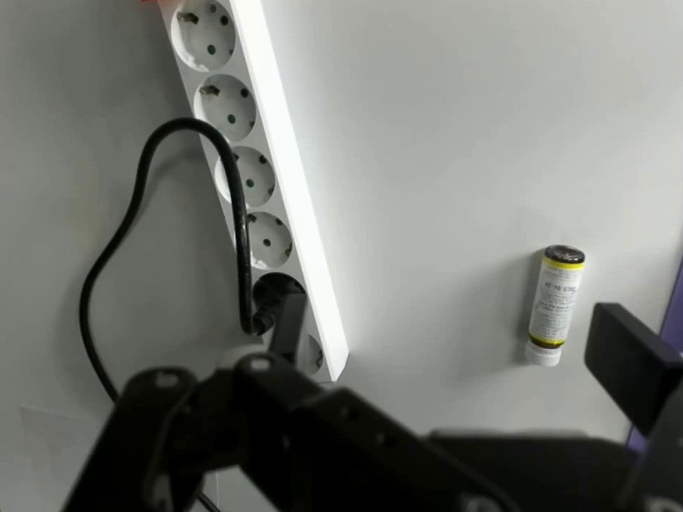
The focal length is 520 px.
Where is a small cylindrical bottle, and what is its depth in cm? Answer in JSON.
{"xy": [563, 258], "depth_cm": 31.5}
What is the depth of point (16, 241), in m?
0.444
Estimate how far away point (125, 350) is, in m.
0.459
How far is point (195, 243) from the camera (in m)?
0.398
